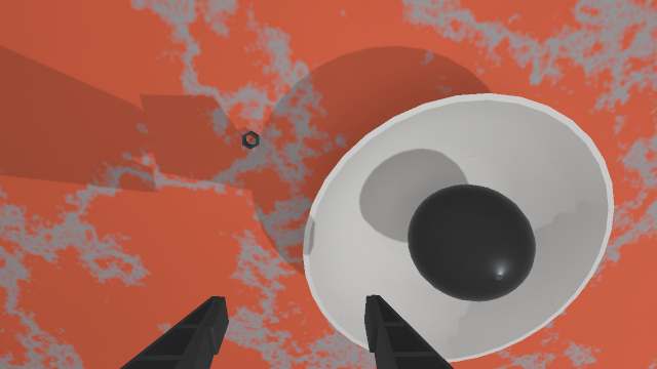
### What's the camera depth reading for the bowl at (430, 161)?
Somewhere near 18.7 centimetres.

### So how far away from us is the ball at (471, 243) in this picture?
About 13.9 centimetres.

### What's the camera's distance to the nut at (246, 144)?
Roughly 18.1 centimetres from the viewpoint.

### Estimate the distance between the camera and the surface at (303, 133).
It's 18.4 centimetres away.

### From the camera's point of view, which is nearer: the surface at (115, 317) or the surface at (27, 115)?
The surface at (27, 115), it seems.

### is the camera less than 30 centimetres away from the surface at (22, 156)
Yes.

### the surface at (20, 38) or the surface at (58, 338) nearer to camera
The surface at (20, 38) is closer to the camera.

